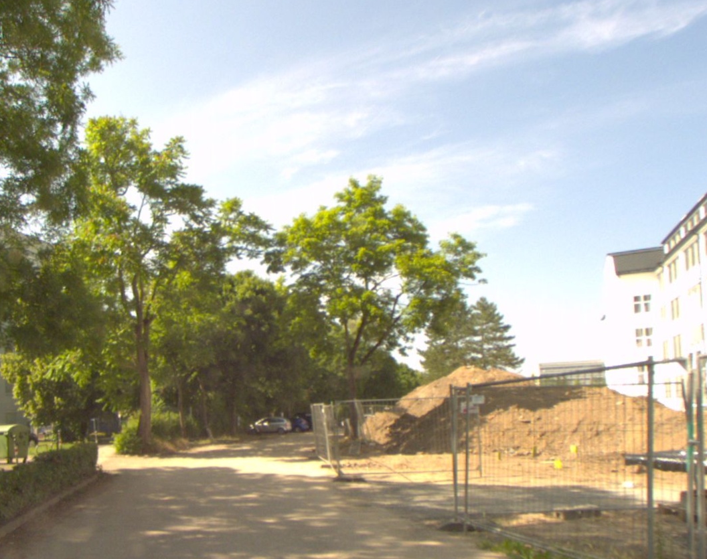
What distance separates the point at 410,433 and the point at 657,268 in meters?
62.6

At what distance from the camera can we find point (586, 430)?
22.0 m

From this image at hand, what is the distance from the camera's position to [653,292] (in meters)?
82.1

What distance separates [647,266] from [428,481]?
73728mm

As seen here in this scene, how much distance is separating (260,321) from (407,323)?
1394 centimetres

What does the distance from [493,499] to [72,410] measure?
30847 millimetres

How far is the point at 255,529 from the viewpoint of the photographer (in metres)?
8.95

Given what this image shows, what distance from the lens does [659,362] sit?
8019cm

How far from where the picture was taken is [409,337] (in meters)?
28.9

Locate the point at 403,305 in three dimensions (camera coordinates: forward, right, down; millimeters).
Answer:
(28218, 1895, 1207)

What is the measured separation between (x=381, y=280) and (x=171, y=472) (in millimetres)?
16309

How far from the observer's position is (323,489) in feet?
45.8

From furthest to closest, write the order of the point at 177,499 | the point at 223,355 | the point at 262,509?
the point at 223,355, the point at 177,499, the point at 262,509

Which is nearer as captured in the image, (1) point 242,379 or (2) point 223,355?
(2) point 223,355

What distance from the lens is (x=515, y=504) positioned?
12266 millimetres

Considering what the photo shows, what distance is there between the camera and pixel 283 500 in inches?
474

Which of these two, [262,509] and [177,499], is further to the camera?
[177,499]

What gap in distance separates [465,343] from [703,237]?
90.7ft

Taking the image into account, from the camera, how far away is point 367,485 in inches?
592

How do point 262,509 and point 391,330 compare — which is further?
point 391,330

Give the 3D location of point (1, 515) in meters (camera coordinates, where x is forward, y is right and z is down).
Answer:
(7.05, -4.74, 3.10)

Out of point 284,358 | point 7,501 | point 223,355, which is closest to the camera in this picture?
point 7,501

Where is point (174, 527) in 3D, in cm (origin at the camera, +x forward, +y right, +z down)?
(871, -275, 382)
